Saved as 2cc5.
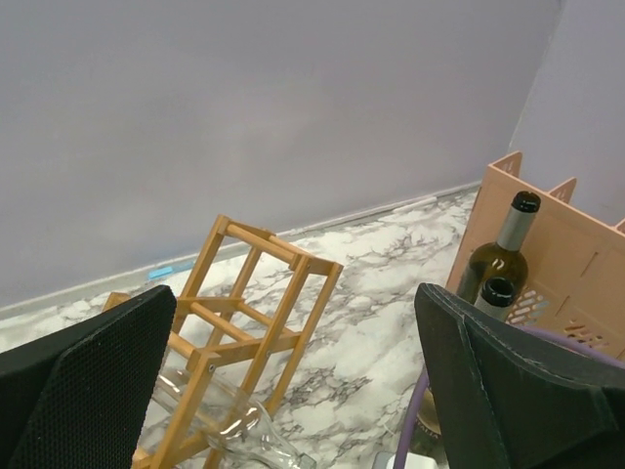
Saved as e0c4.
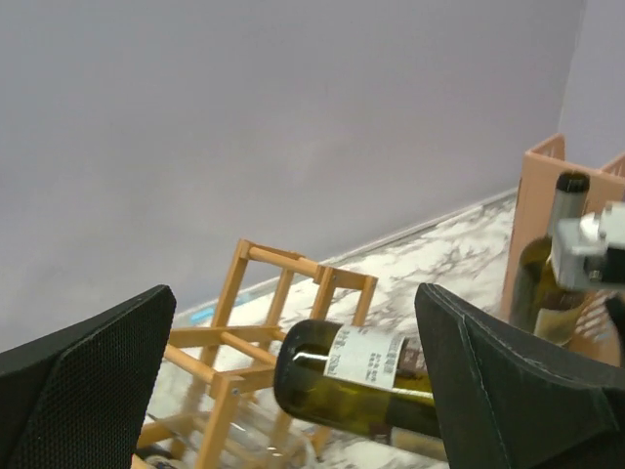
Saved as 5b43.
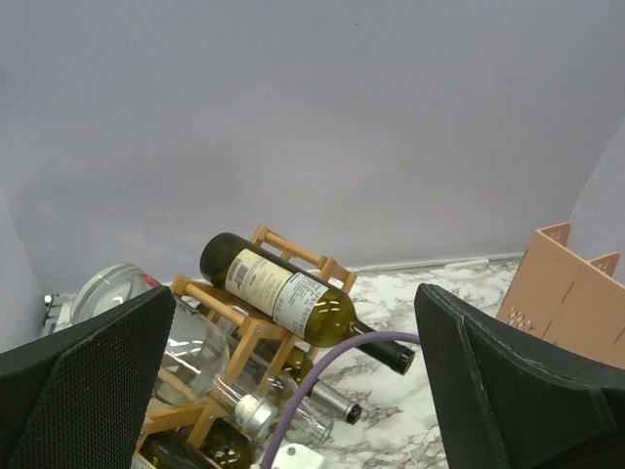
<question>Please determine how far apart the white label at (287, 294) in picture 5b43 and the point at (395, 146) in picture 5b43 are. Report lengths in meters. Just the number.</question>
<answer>0.44</answer>
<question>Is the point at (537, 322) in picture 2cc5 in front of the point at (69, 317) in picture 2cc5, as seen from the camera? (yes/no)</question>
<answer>Yes.</answer>
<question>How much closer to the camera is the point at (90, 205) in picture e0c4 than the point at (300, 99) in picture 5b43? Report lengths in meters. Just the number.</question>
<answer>0.10</answer>
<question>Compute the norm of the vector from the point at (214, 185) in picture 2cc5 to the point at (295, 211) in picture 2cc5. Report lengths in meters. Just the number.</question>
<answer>0.18</answer>
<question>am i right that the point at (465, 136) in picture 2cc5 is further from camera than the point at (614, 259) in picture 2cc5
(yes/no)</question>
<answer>Yes.</answer>
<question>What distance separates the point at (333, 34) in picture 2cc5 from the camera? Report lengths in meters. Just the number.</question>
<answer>0.66</answer>
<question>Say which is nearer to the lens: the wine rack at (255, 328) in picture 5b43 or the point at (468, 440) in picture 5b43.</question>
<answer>point at (468, 440) in picture 5b43</answer>
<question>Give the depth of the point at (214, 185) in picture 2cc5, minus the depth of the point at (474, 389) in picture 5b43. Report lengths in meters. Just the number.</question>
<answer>0.64</answer>
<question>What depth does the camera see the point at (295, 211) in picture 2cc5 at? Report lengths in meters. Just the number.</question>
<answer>0.85</answer>
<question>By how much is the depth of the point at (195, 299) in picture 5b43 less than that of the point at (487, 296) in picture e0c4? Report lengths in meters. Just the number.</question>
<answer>0.17</answer>
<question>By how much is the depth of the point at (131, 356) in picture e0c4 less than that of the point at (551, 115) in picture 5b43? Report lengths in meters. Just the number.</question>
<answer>0.75</answer>
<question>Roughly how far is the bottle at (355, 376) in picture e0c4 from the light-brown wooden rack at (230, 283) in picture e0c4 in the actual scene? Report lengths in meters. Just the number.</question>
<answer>0.25</answer>
